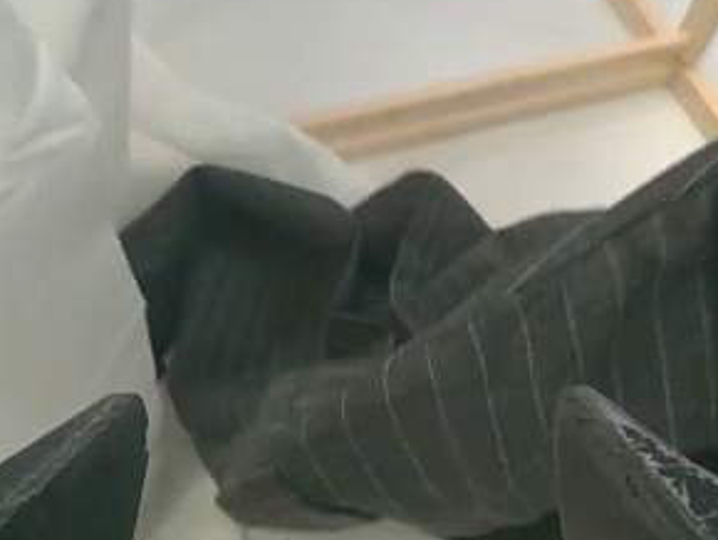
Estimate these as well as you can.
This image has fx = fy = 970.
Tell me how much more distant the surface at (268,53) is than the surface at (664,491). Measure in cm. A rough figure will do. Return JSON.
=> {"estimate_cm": 61}
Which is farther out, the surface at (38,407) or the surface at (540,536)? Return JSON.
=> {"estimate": "surface at (540,536)"}
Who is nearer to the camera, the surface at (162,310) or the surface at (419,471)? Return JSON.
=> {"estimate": "surface at (419,471)"}
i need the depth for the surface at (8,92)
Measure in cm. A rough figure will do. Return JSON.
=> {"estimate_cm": 22}
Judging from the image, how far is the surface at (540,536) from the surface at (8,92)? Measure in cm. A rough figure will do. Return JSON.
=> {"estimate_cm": 39}
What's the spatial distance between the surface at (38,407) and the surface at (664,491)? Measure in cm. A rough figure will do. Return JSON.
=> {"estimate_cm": 24}
